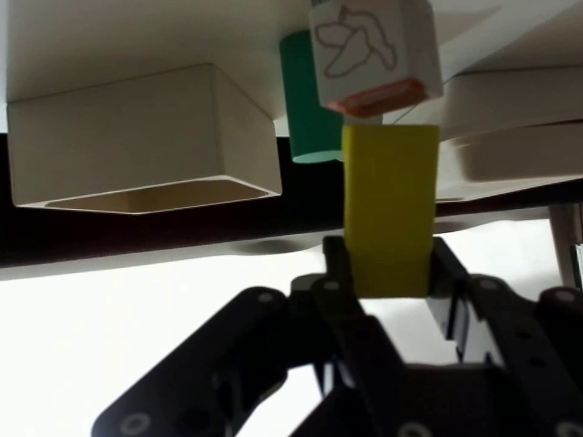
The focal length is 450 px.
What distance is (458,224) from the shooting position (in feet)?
5.332

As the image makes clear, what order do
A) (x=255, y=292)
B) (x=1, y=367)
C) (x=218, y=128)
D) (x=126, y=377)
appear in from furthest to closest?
(x=126, y=377), (x=1, y=367), (x=218, y=128), (x=255, y=292)

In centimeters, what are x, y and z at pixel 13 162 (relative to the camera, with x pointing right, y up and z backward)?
(-16.3, 3.3, -26.4)

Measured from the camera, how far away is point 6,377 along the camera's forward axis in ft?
3.030

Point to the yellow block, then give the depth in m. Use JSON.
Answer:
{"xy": [390, 194], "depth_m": 0.144}

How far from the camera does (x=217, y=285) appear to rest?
1.154 meters

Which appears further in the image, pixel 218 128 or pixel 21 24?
pixel 218 128

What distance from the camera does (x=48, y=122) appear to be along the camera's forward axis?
10.27 inches

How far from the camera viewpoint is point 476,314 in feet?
0.359

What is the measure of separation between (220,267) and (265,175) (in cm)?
87.2

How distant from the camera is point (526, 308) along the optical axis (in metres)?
0.116

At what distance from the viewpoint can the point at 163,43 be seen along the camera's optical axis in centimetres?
21.9

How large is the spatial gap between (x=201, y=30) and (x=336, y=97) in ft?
0.366

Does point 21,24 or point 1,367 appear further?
point 1,367

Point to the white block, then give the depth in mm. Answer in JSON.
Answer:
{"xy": [357, 51], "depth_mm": 125}

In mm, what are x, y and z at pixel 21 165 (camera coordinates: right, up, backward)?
(-156, 31, -262)

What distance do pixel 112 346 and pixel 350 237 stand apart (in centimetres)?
101.6

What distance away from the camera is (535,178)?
1.003 feet
